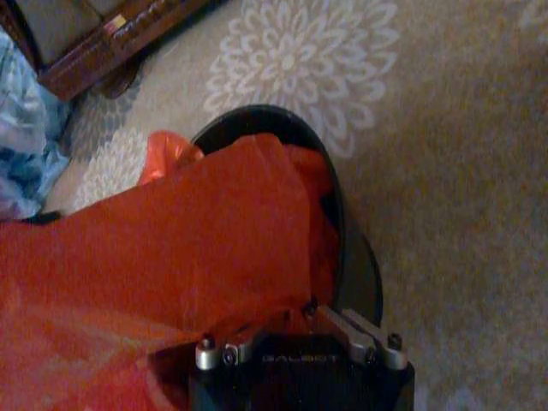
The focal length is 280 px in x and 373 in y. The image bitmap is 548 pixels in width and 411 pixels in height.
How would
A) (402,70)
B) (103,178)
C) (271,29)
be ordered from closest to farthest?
(402,70) < (271,29) < (103,178)

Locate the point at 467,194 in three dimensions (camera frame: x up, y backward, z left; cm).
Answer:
(1.9, -40.7, -28.1)

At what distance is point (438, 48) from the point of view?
477mm

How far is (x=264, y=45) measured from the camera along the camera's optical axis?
0.65m

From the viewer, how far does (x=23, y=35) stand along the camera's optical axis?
0.66m

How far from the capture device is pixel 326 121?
1.768ft

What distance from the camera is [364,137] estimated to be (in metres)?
0.50

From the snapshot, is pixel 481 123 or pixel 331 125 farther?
pixel 331 125

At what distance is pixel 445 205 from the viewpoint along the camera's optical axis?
41.7 cm

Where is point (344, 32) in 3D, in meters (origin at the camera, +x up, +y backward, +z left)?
(0.275, -0.565, -0.137)

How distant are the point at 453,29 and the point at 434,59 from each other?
49 mm

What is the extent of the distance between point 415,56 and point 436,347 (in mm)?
365

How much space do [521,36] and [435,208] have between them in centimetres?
24.2

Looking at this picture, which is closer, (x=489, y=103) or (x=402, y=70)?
(x=489, y=103)

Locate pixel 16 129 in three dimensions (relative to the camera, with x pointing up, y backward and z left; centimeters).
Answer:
(17.4, -78.0, 74.0)

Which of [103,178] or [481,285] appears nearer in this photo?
[481,285]

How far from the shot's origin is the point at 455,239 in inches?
15.73

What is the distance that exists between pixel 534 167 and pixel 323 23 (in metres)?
0.42

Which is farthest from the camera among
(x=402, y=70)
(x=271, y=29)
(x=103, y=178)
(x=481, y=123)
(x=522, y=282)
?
(x=103, y=178)

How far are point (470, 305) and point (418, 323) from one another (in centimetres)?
6.8

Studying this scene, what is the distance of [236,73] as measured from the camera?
0.67 meters

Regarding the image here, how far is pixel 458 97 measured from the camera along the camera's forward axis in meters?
0.45

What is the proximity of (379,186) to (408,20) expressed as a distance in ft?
0.82
